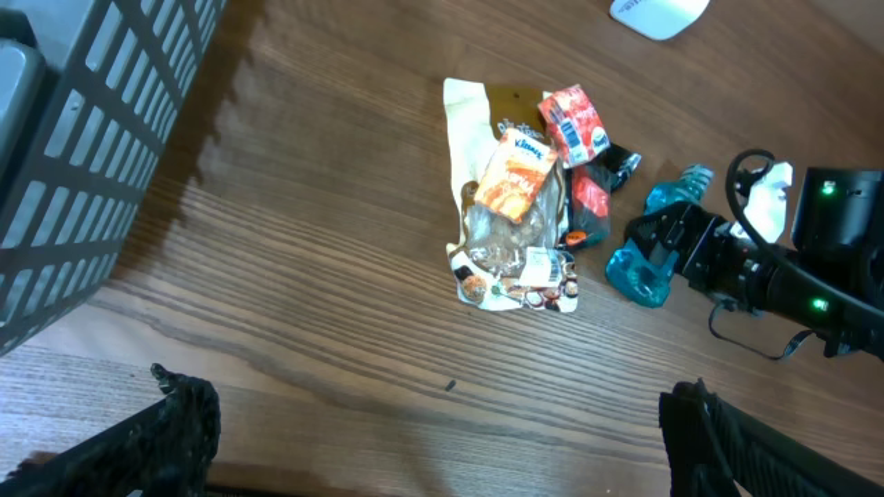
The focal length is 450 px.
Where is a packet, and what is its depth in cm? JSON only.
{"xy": [575, 129], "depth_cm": 43.1}
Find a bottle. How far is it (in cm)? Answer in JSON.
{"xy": [640, 276], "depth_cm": 47.2}
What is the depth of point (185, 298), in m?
0.366
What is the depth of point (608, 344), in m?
0.506
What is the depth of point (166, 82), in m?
0.265
